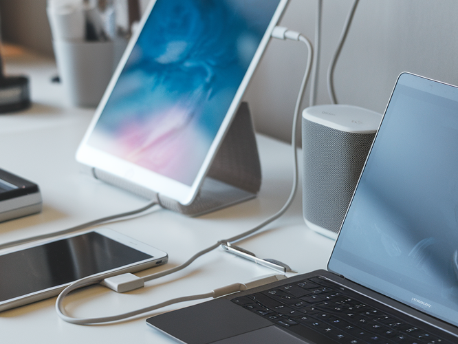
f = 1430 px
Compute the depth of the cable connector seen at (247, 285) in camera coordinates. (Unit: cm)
112.8 centimetres
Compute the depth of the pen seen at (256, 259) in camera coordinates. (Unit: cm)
117.4 centimetres
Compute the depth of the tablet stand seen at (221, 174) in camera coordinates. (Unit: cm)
133.8 centimetres
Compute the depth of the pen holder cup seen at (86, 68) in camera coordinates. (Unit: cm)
155.4 centimetres
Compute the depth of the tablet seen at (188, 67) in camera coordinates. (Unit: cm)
132.7 centimetres
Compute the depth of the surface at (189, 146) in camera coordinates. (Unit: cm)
129.4 centimetres
